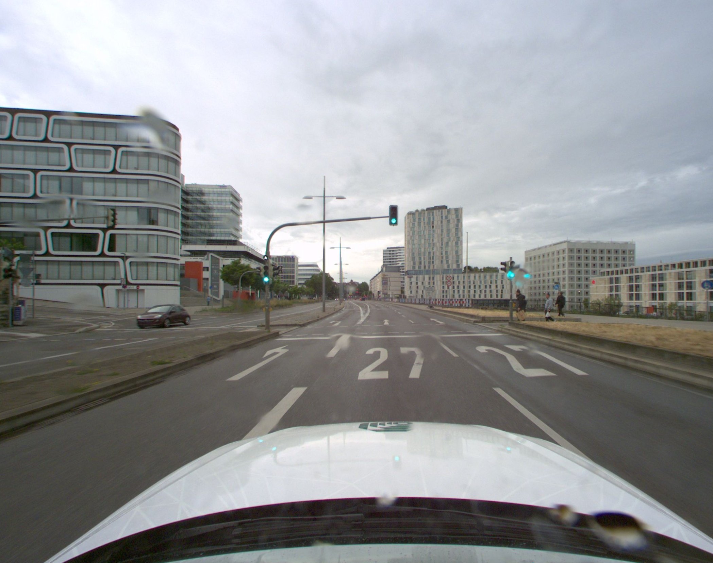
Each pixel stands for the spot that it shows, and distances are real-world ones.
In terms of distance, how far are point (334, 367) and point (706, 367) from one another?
22.5ft

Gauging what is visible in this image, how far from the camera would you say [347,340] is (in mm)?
12049

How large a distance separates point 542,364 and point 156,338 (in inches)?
612

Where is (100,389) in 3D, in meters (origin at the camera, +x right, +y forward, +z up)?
(-4.12, 5.63, -1.74)

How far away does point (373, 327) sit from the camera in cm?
1739

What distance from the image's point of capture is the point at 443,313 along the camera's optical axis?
27.0 meters

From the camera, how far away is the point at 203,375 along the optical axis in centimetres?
713

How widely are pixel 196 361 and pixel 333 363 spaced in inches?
136

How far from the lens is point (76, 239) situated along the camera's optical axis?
45895mm

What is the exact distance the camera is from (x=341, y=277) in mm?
72060

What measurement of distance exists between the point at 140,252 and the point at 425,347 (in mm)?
46418

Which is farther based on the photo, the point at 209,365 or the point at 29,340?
the point at 29,340

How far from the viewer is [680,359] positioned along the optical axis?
18.8 feet

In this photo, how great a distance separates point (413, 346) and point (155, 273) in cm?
4471

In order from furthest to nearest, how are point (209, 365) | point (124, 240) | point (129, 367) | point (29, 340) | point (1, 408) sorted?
point (124, 240) → point (29, 340) → point (209, 365) → point (129, 367) → point (1, 408)

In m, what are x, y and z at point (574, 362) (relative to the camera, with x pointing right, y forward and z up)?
(4.91, 6.94, -1.79)

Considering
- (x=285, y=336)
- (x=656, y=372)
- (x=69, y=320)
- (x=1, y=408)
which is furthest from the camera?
(x=69, y=320)

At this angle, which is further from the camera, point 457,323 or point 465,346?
point 457,323

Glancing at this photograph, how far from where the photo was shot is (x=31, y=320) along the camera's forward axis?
25.4 metres

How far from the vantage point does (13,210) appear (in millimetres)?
44879

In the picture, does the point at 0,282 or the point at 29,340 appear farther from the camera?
the point at 0,282

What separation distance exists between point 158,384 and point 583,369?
27.9ft

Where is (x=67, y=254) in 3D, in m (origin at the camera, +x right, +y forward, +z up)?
(-35.85, 44.61, 3.23)
